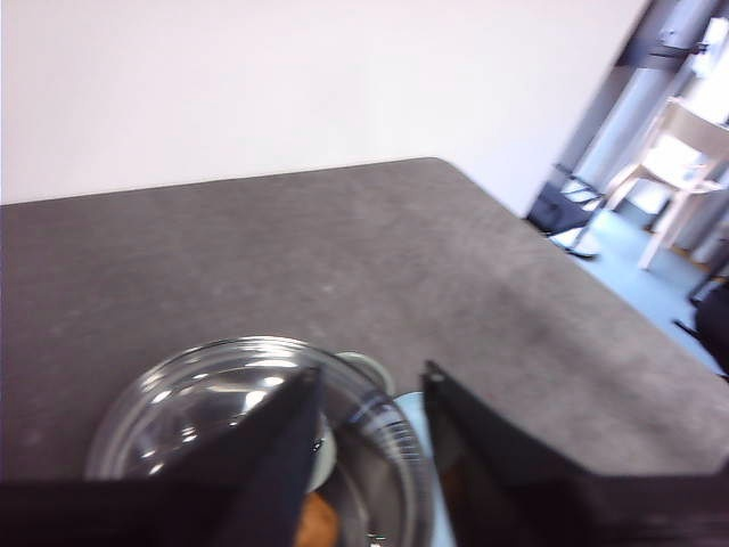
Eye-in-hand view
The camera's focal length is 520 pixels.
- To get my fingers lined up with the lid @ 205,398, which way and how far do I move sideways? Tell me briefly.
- Estimate: 5.0 in left.
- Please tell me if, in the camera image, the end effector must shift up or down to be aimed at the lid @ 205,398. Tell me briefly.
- Down in the wrist-cam view.
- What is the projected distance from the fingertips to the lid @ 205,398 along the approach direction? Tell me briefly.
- 8.8 in.
